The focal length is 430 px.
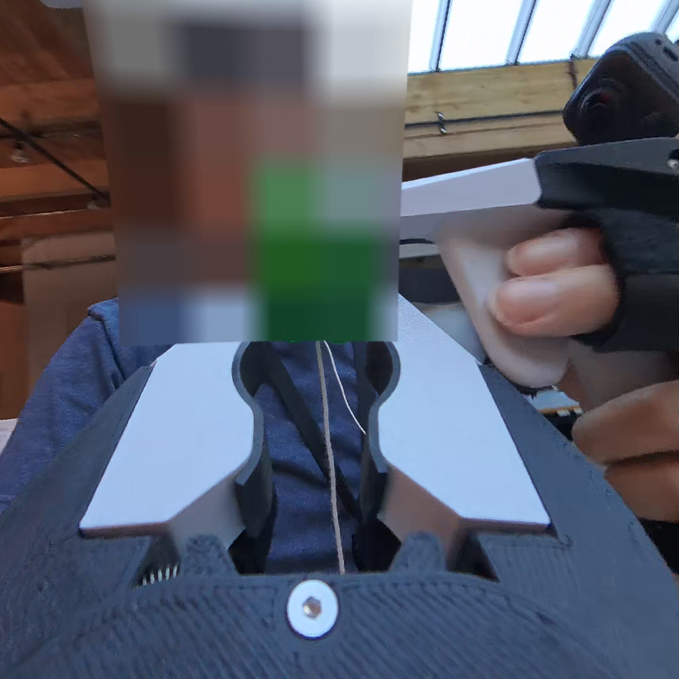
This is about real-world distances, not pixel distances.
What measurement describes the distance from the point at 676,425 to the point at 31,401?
423 millimetres

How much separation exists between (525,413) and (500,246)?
0.051 metres

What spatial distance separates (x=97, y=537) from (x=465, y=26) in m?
5.336

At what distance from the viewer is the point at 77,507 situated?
65mm

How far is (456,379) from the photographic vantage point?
9.1 centimetres

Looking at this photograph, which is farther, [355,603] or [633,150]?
[633,150]

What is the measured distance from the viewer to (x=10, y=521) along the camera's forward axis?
63 mm

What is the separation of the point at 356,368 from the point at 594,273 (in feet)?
0.988

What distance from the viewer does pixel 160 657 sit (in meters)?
0.048

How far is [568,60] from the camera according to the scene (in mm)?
4478

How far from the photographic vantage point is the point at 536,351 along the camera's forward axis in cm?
11.2

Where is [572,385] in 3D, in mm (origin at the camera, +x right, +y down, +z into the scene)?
(83, 15, 159)

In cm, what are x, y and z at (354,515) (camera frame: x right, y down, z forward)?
(1.1, 13.7, 35.0)

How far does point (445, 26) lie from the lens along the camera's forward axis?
159.82 inches

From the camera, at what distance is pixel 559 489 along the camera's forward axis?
0.071 meters
